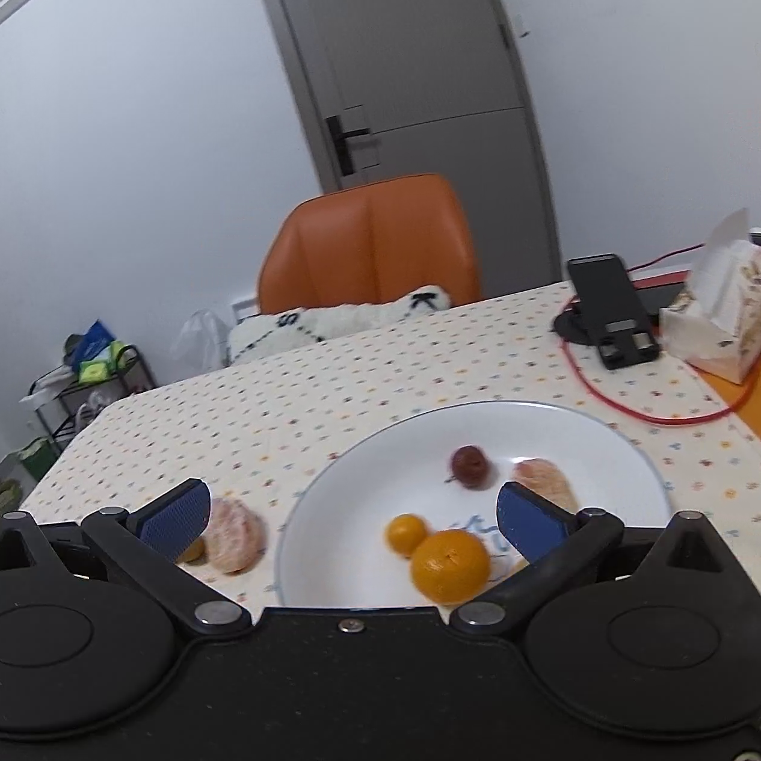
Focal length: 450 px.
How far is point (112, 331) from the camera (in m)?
1.88
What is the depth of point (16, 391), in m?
2.02
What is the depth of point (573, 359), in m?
0.38
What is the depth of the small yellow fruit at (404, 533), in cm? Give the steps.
Physical size ≈ 2.4 cm
Opposite edges: (391, 550), (419, 516)
Size in pixels = √((419 − 391)² + (550 − 516)²) = 44 px
Distance from the camera = focal length × physical size ÷ size in pixels = 450 × 2.4 ÷ 44 = 24.5 cm
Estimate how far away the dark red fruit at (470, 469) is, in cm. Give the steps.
Physical size ≈ 2.8 cm
Opposite edges: (470, 445), (470, 489)
Size in pixels = 489 − 445 = 44 px
Distance from the camera = focal length × physical size ÷ size in pixels = 450 × 2.8 ÷ 44 = 28.6 cm
